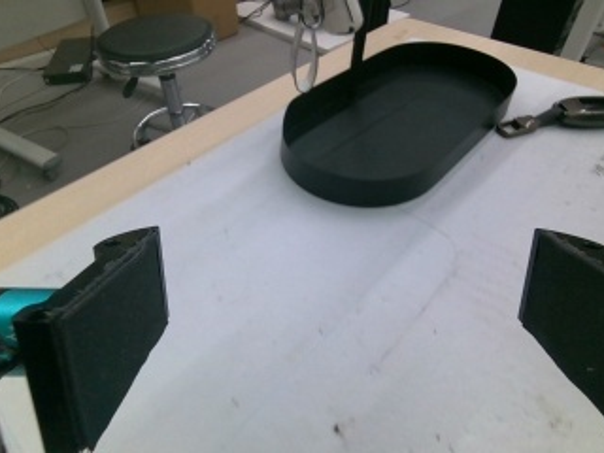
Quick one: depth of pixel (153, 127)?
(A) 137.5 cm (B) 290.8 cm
(A) 137.5 cm
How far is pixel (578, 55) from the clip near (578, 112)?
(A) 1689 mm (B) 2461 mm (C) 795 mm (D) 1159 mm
(A) 1689 mm
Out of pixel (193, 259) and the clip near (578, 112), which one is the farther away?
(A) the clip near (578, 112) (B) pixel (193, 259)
(A) the clip near (578, 112)
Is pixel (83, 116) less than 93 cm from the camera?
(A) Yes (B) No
(B) No
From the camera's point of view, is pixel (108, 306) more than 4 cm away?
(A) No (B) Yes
(B) Yes
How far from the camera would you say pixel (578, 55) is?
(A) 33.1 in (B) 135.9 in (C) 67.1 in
(C) 67.1 in
